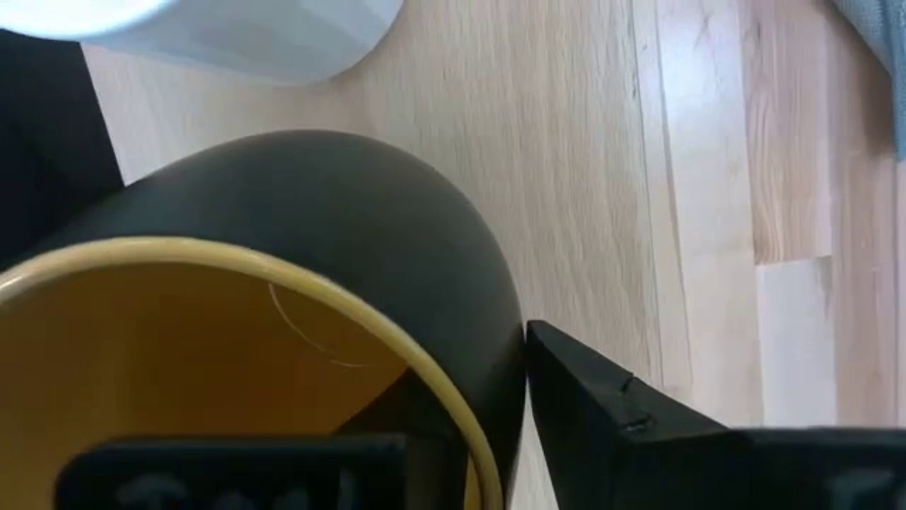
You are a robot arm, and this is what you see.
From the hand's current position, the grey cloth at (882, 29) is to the right.
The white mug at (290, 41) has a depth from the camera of 108 millimeters.
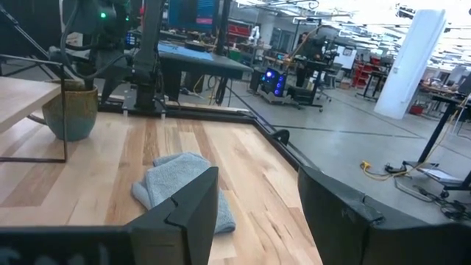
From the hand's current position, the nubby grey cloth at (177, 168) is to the left.
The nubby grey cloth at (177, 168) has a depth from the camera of 440 millimeters.
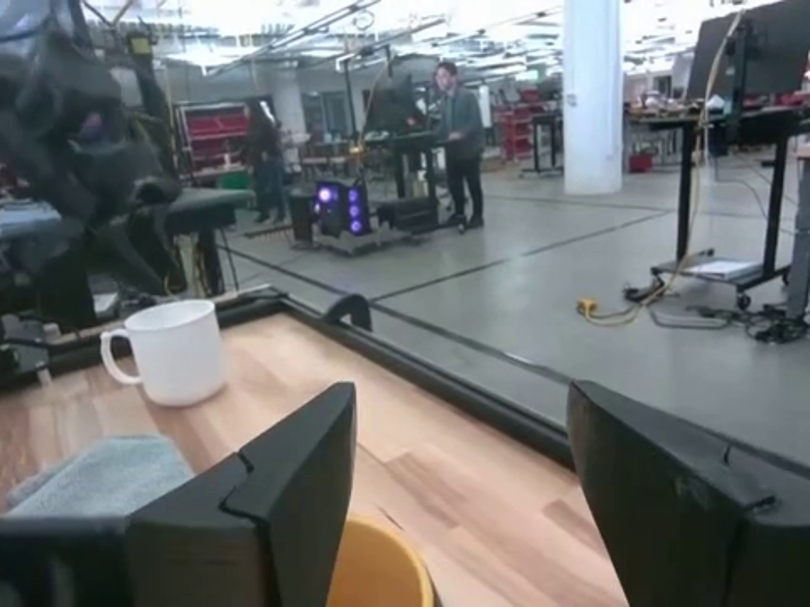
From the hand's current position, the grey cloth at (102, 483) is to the left.
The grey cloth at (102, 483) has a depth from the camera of 386 millimeters.
